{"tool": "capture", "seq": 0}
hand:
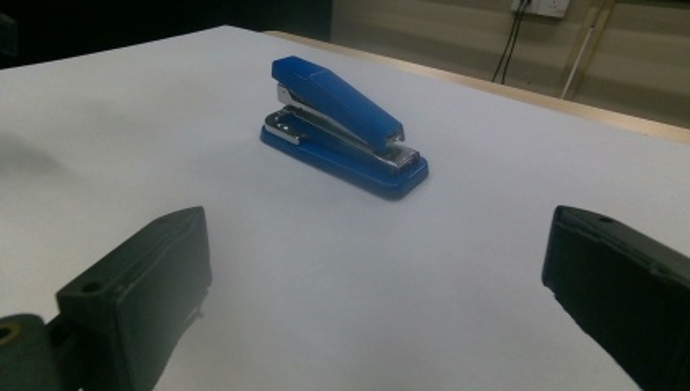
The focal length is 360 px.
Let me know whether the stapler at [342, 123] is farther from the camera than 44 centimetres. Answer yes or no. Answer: No.
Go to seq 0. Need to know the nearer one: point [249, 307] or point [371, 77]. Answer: Point [249, 307].
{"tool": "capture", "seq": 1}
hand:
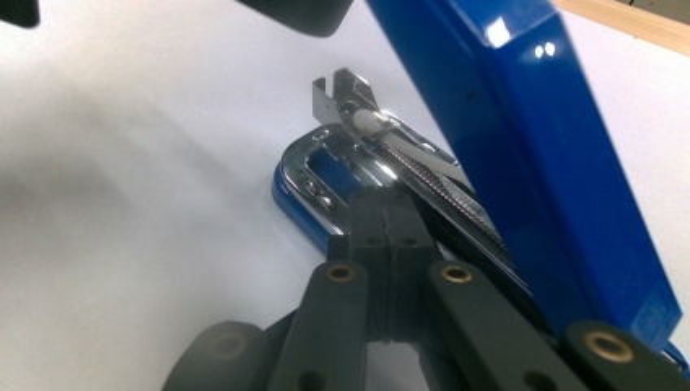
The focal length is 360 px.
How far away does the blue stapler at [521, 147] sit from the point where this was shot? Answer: 6.5 centimetres.
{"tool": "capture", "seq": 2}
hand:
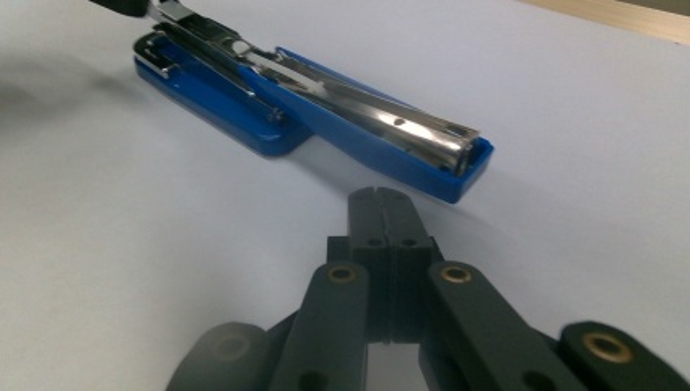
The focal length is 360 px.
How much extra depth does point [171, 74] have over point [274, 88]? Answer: 4.1 centimetres.
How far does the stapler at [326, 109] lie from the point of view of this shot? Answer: 13.8 centimetres.
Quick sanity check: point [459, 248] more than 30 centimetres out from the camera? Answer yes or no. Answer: No.
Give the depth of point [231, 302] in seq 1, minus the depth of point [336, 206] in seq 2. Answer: -3.9 centimetres.
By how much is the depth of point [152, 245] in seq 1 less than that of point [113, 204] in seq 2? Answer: 3.2 centimetres.
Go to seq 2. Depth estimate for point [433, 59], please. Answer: 21.6 centimetres.
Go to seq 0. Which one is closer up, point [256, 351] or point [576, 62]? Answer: Point [256, 351].
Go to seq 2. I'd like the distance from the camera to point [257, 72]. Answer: 15.7 centimetres.
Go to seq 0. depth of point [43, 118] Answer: 31.0 centimetres.
